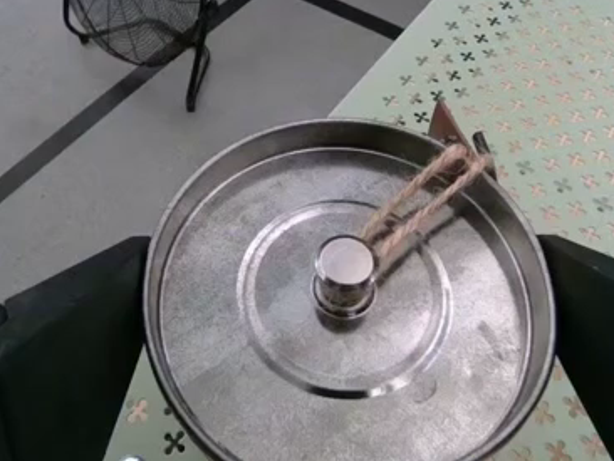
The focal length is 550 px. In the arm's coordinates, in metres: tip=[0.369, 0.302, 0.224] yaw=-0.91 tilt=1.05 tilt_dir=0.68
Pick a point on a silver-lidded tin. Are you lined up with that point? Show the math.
Silver-lidded tin: pixel (343, 282)
Going straight down, the gripper lands at: (348, 266)
Gap right in the picture: about -0.002 m
Gap up in the picture: about -0.009 m
Picture right, in the arm's axes = (cos(yaw), sin(yaw)) = (cos(-0.91), sin(-0.91)) = (0.614, -0.790)
Picture up, in the arm's axes = (-sin(yaw), cos(yaw)) = (0.790, 0.614)
Move = gap right * picture right + gap up * picture up = -0.002 * (0.614, -0.790) + (-0.009) * (0.790, 0.614) = (-0.008, -0.004) m
Target = tip + move = (0.369, 0.302) + (-0.008, -0.004) = (0.361, 0.298) m
Length of the move = sqrt((-0.008)^2 + (-0.004)^2) = 0.009 m
Lined up (within 0.02 m)? 0.009 < 0.02, so yes
